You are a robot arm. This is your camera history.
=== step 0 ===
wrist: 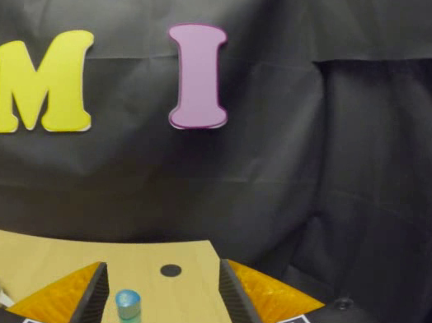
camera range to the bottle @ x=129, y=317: 300 millimetres
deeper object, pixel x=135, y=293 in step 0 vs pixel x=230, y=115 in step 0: Pixel x=230, y=115 in step 0
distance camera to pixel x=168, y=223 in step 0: 772 millimetres
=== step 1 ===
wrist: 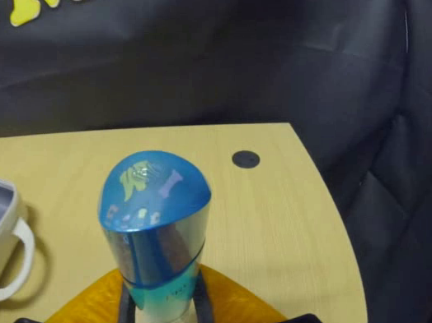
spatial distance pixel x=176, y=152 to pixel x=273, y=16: 405 millimetres
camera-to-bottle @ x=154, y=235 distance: 75 millimetres
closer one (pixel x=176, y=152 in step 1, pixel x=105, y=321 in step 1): Pixel x=105, y=321 in step 1
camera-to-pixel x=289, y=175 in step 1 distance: 487 millimetres
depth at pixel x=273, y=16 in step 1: 471 millimetres
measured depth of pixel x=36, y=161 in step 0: 617 millimetres
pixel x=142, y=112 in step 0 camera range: 655 millimetres
